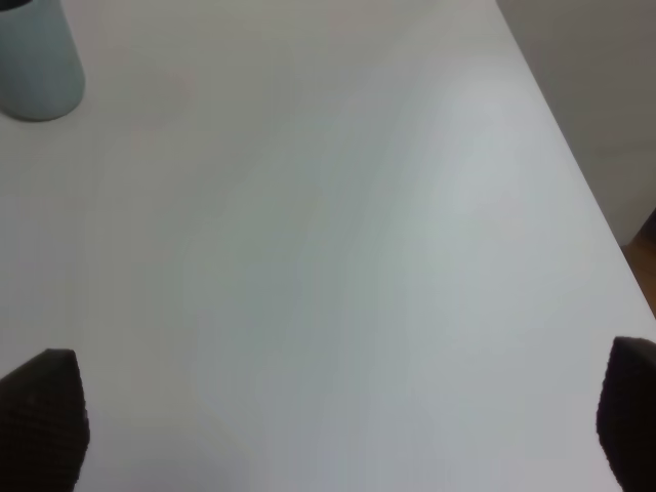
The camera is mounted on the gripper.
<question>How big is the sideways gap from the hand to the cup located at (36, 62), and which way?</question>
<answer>From here, 7.3 inches left.</answer>
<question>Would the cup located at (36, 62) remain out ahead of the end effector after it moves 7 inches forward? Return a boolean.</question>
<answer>true</answer>
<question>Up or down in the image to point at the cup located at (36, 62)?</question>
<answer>Go up to aim at the cup located at (36, 62).</answer>
